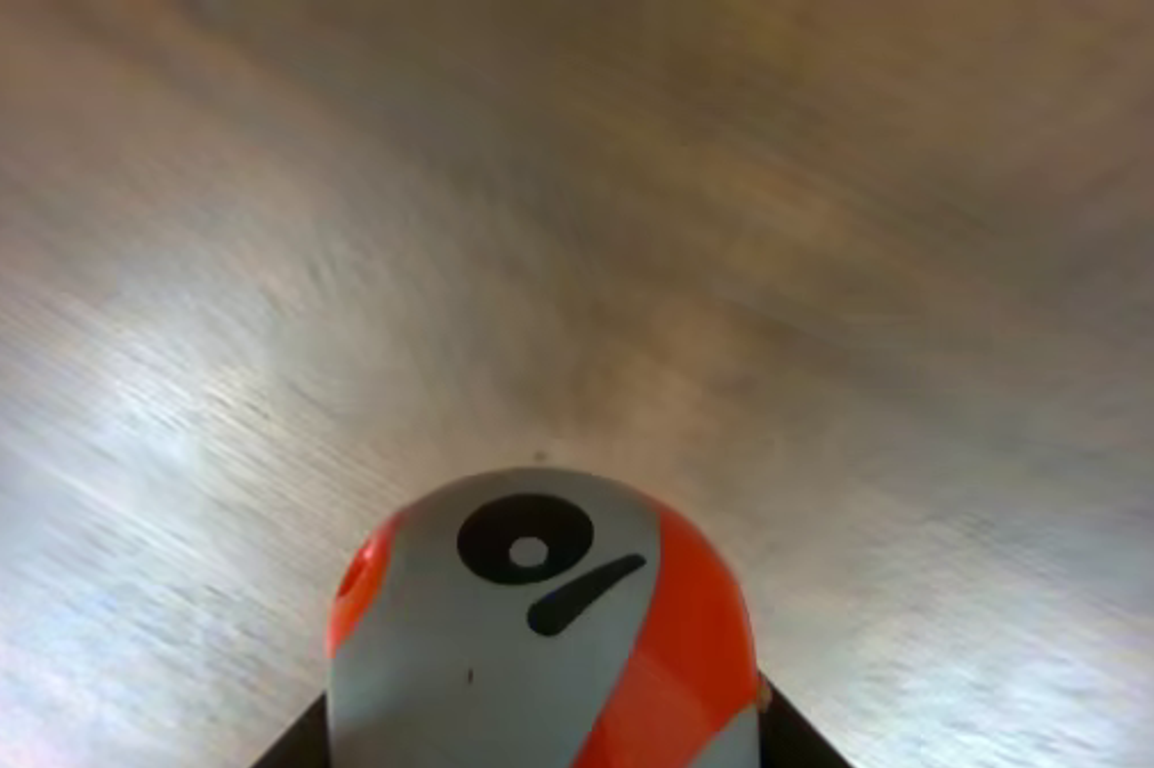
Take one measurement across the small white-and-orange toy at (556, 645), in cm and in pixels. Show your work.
Actual size ~ 4.3 cm
Edges: (327, 645), (752, 645)
Apparent size = 752 - 327 = 425 px
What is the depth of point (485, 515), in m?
0.080
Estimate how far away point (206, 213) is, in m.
0.139
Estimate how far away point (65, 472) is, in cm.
17.6
